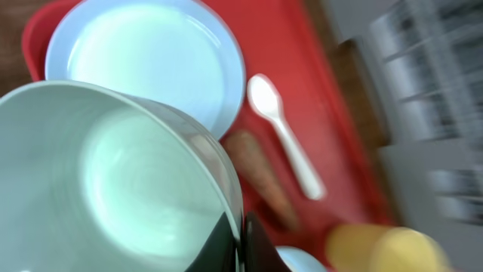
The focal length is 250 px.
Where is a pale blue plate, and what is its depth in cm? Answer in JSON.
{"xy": [152, 48], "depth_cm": 26.4}
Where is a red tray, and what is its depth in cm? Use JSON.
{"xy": [267, 23], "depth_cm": 30.9}
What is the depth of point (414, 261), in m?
0.213
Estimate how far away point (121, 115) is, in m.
0.129
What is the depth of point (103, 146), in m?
0.134
